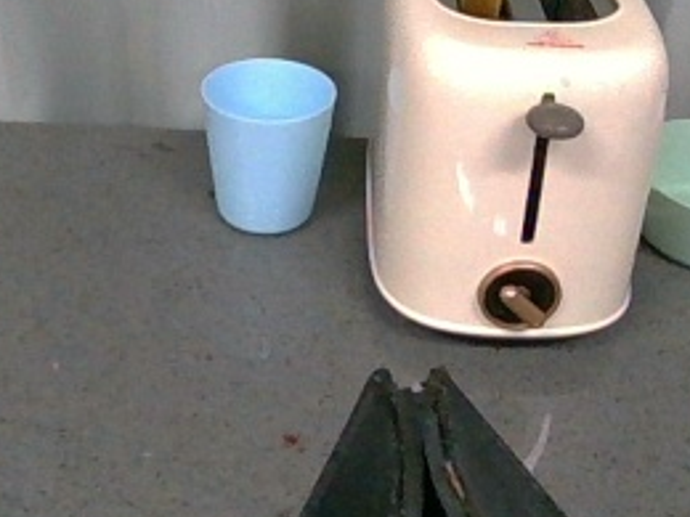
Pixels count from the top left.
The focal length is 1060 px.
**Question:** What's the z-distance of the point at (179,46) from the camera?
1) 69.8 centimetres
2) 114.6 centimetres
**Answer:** 1) 69.8 centimetres

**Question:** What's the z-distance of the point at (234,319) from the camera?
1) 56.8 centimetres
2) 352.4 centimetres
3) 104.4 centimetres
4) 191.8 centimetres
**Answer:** 1) 56.8 centimetres

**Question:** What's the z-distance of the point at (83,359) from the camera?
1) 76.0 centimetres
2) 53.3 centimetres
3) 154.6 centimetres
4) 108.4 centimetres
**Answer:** 2) 53.3 centimetres

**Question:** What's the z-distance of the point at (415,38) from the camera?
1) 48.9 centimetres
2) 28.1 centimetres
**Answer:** 1) 48.9 centimetres

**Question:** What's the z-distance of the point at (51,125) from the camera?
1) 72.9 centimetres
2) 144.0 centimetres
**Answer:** 1) 72.9 centimetres

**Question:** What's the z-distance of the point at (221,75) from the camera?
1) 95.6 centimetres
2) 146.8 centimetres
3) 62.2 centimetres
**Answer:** 3) 62.2 centimetres

